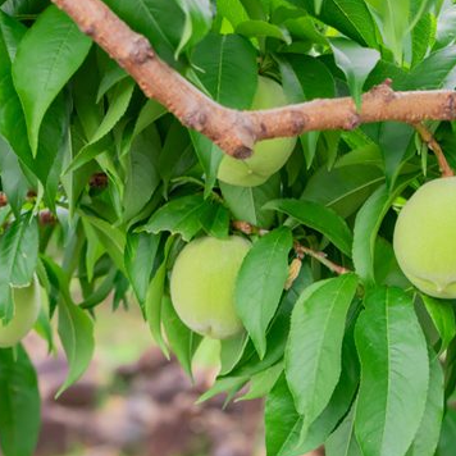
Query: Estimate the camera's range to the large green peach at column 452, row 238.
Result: Somewhere near 78.5 cm.
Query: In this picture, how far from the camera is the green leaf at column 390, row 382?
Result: The camera is 78.0 cm from the green leaf at column 390, row 382.
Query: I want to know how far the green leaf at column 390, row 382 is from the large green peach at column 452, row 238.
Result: I'd say 8.0 cm.
